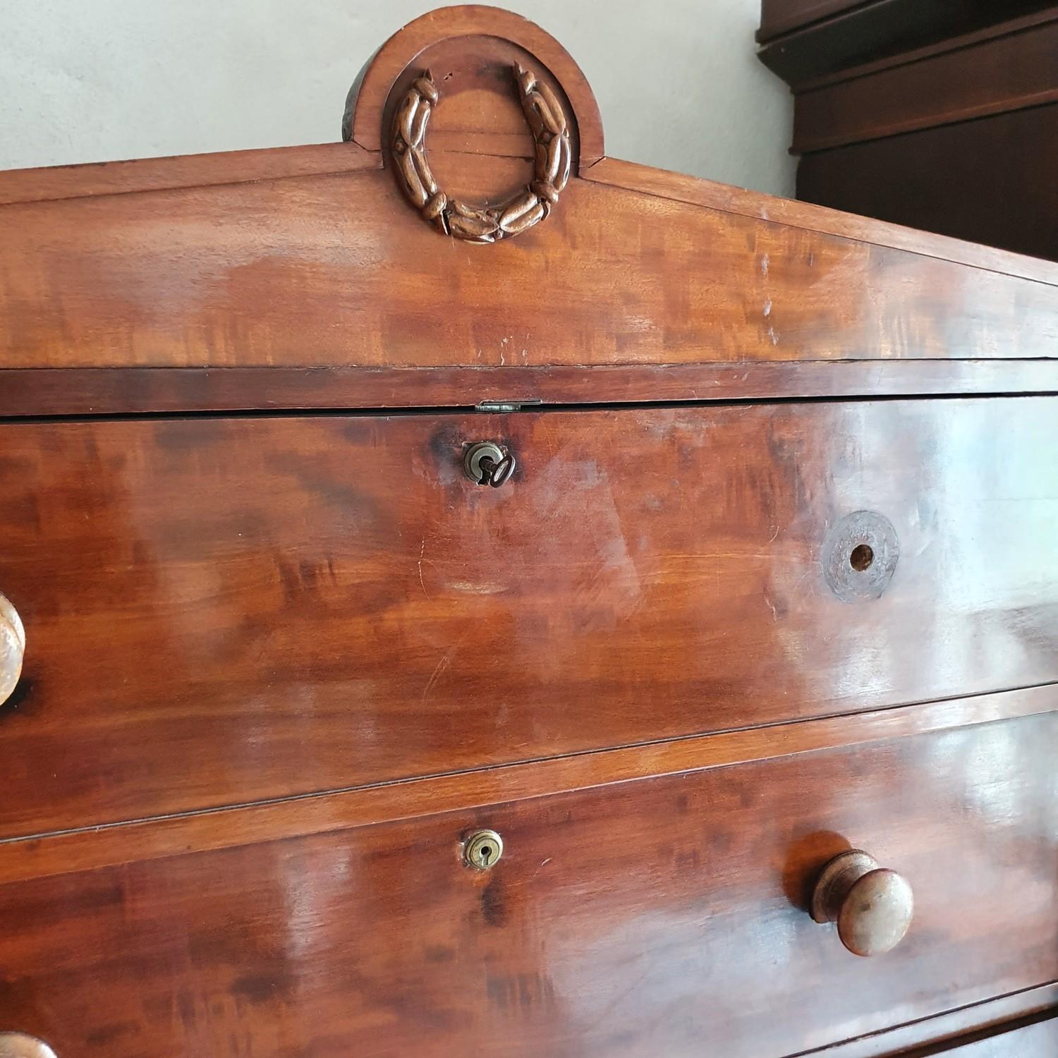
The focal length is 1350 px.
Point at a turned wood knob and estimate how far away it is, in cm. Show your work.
Location: (863, 903)
Edge pixels: (827, 863), (899, 941)
Size in pixels = √((899 - 827)² + (941 - 863)²) = 106 px
Real size ≈ 7.2 cm
Distance from the camera = focal length · real size / size in pixels = 1350 · 7.2 / 106 = 91.7 cm
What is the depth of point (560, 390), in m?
0.84
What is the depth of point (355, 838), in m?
0.85
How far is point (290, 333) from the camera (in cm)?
78.7
